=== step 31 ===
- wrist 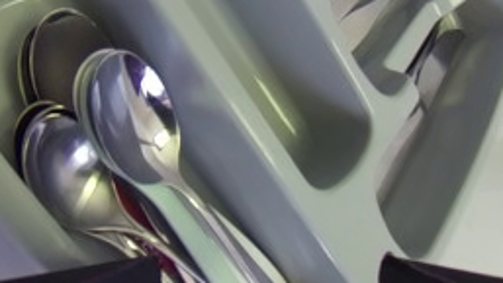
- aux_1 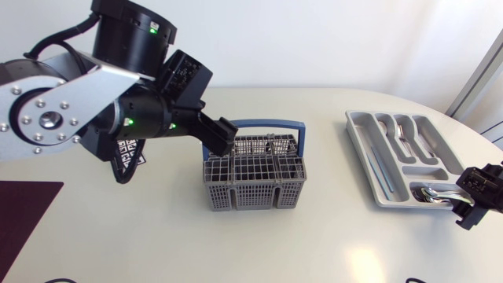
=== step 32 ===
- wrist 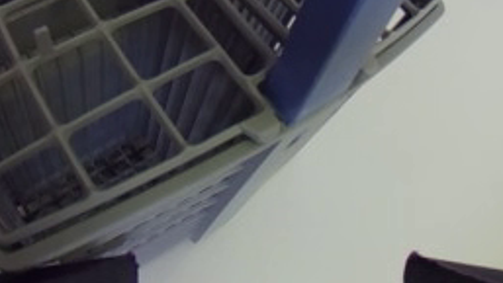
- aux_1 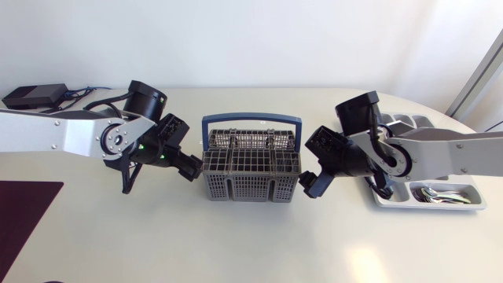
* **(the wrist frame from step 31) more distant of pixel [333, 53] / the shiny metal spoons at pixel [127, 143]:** pixel [333, 53]
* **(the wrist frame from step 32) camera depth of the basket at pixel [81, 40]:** 9.1 cm
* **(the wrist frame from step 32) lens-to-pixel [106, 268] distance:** 9.3 cm
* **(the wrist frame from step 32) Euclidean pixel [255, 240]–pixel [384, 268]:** 7.2 cm
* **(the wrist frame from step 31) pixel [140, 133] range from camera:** 12.4 cm
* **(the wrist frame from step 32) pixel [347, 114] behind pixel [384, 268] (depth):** 3.8 cm
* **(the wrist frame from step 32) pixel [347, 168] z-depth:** 24.2 cm
